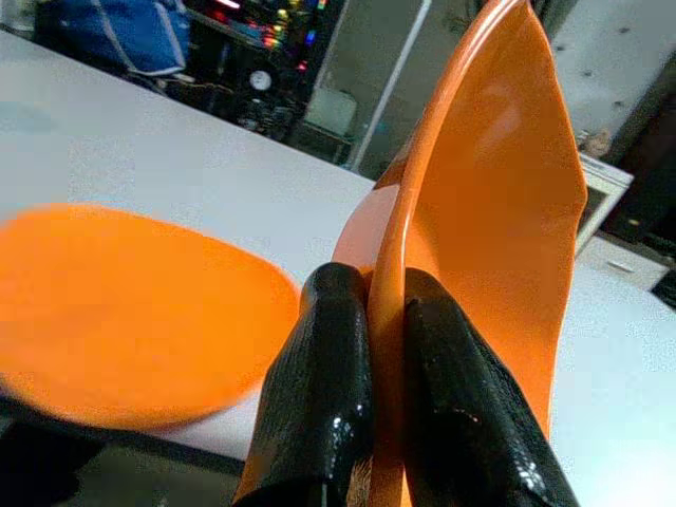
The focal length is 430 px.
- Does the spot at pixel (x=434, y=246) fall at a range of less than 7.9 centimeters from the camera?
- No.
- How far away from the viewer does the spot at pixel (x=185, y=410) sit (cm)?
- Approx. 22.0 centimeters.
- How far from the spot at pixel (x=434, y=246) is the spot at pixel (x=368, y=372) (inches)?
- Approx. 5.0 inches.
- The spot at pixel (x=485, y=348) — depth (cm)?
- Approx. 6.7 centimeters.
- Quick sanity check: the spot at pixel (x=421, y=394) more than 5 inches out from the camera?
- No.
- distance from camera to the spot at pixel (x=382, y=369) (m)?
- Approx. 0.070 meters.
